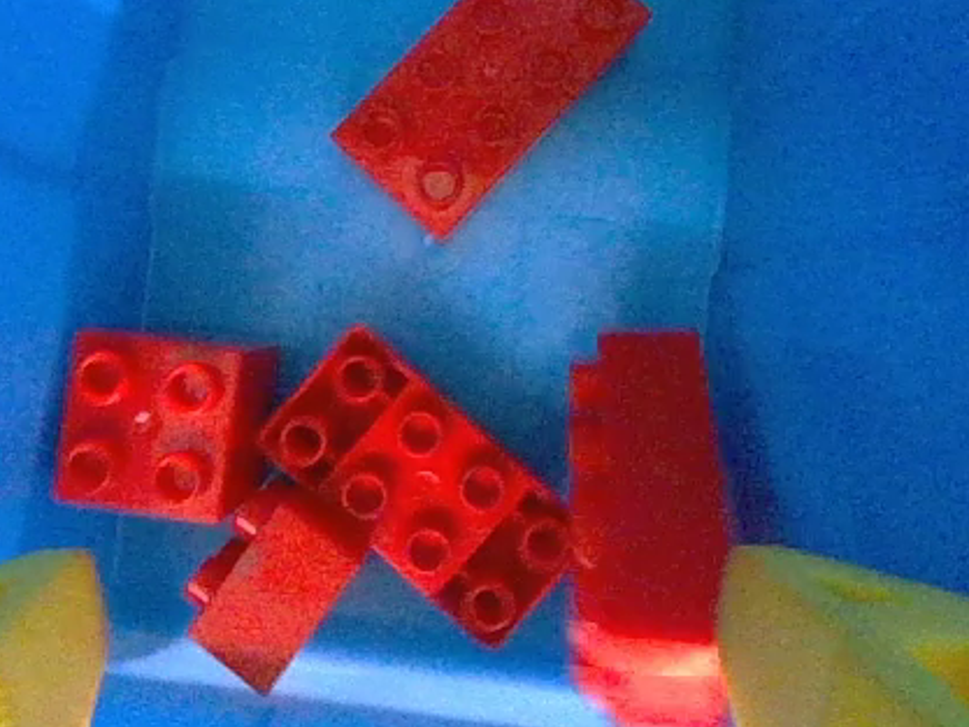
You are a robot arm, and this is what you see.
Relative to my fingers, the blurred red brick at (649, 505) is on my right.
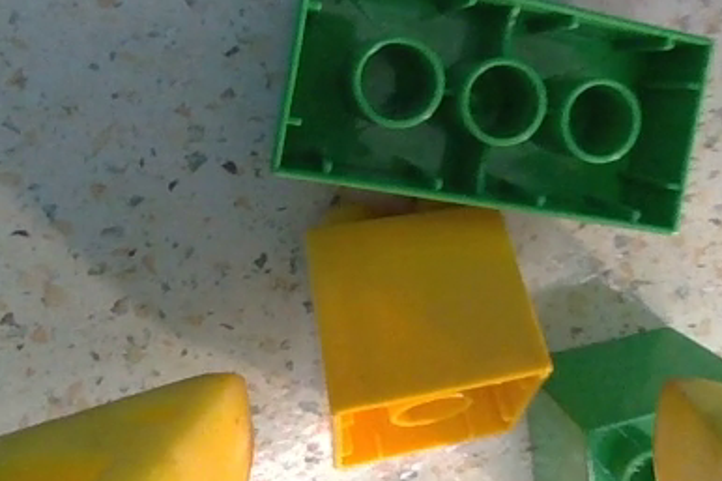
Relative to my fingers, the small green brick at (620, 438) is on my right.
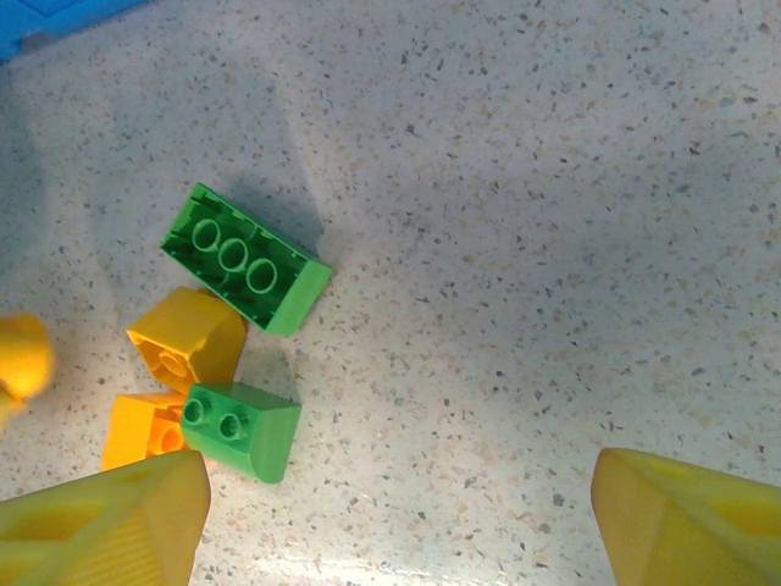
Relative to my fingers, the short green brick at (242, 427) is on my left.
